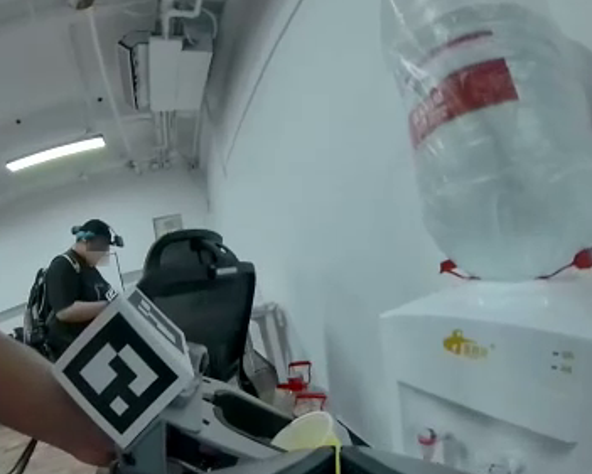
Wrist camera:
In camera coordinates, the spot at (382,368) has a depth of 71.9 cm.
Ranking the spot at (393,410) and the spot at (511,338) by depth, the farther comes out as the spot at (393,410).
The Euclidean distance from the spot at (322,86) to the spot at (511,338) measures 97.3 cm.
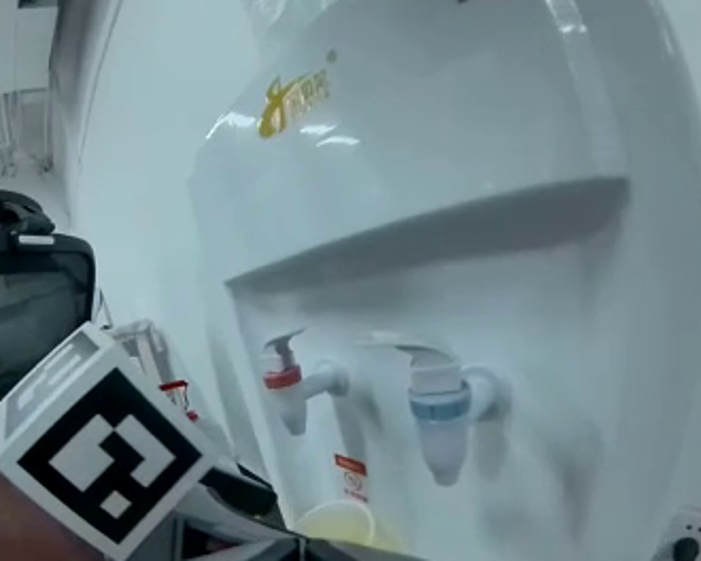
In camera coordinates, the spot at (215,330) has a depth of 90.0 cm.
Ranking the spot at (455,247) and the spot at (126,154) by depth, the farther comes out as the spot at (126,154).
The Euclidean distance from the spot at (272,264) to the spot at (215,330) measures 80.8 cm.
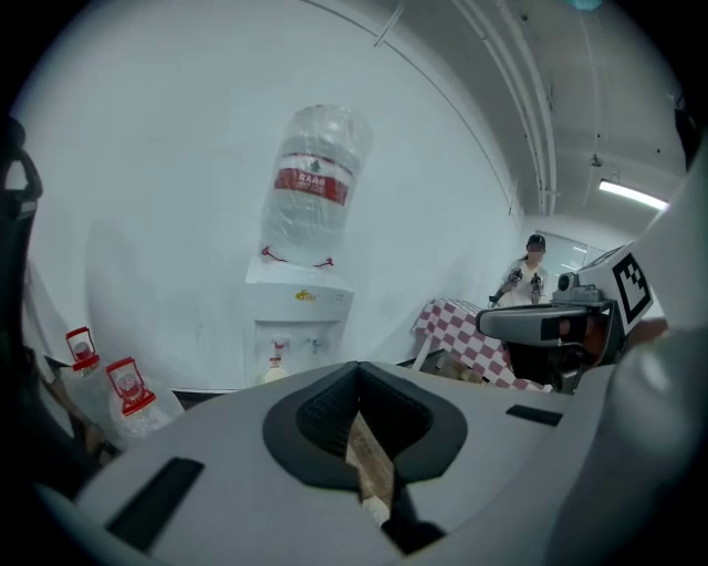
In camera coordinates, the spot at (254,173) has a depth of 43.7 cm.
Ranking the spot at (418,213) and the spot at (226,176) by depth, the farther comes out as the spot at (418,213).
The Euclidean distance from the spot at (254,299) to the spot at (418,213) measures 87.4 cm.
